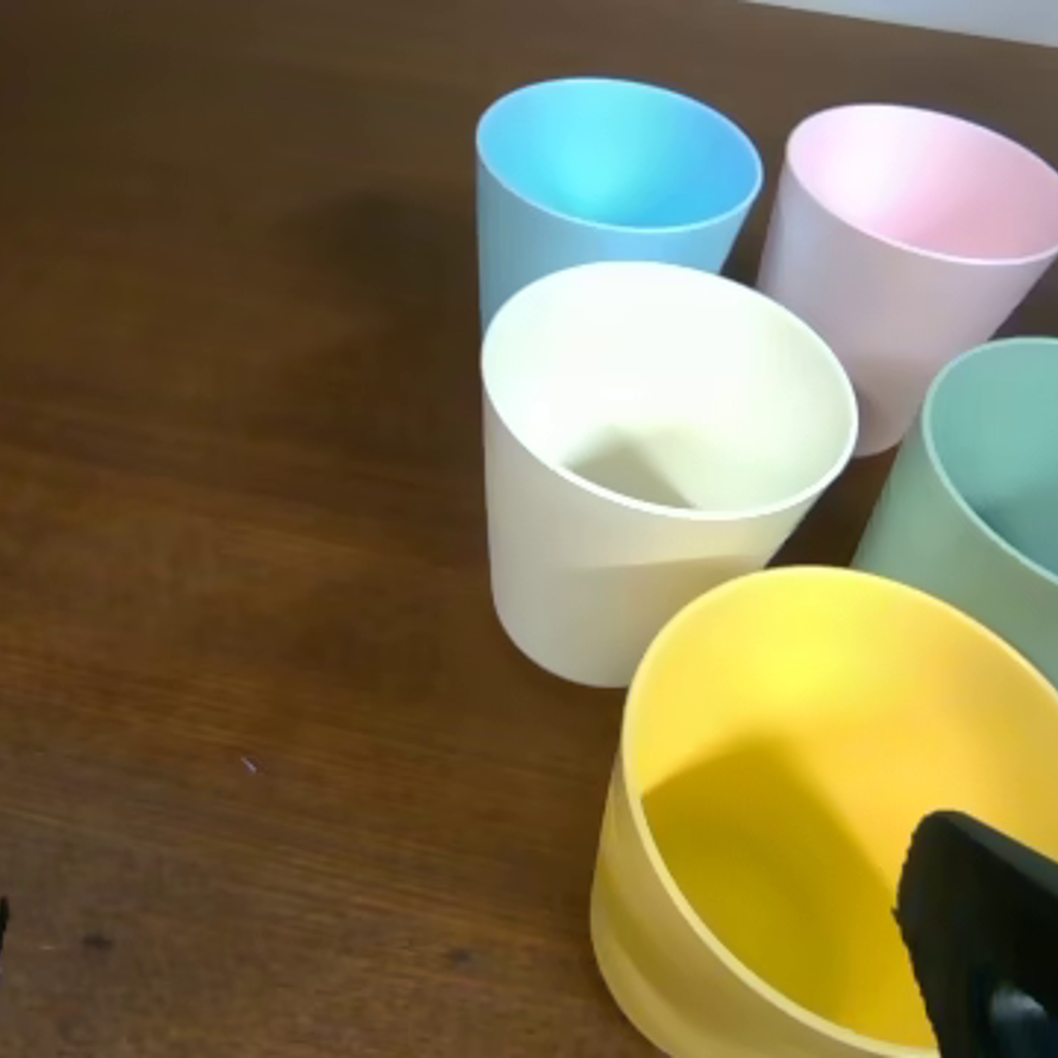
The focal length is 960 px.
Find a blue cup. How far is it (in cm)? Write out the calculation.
Location: (615, 166)
Edge pixels: (478, 212), (753, 147)
Size in pixels = √((753 − 478)² + (212 − 147)²) = 283 px
True size ≈ 7.7 cm
Depth = focal length × true size ÷ size in pixels = 960 × 7.7 ÷ 283 = 26.1 cm
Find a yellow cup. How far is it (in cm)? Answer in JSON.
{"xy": [839, 709], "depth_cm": 18.4}
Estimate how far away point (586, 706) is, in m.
0.24
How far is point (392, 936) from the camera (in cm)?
20.5
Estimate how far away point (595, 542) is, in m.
0.19
